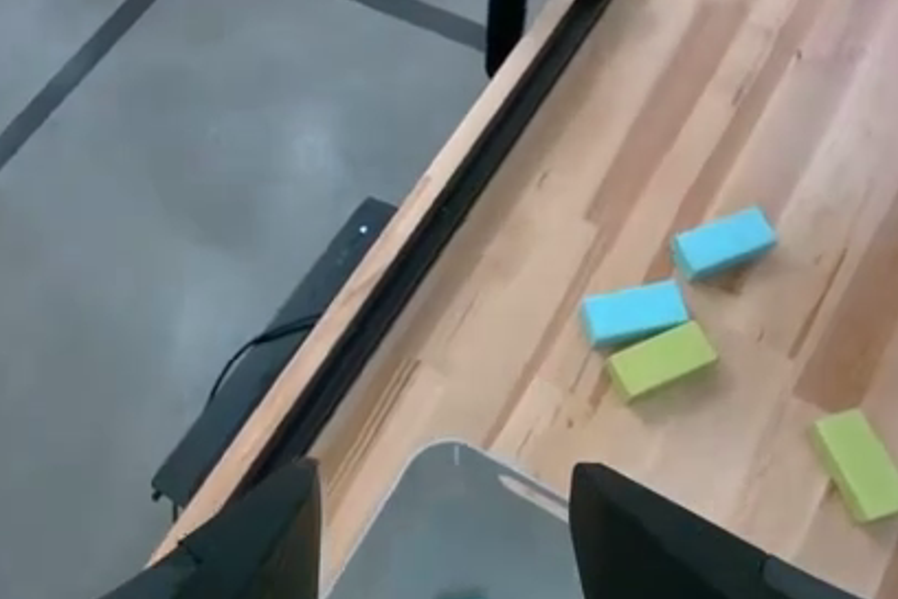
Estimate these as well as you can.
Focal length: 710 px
[request] Starting at the green block at <877, 496> and applying the offset to the blue block at <629, 314> twice, on which side of the blue block at <629, 314> do you land, left or right?
[reply] Left.
[request] Tap the blue block at <629, 314> on its right side, camera view. Does the blue block at <629, 314> end up farther or closer, relative to the green block at <877, 496>?
[reply] Farther.
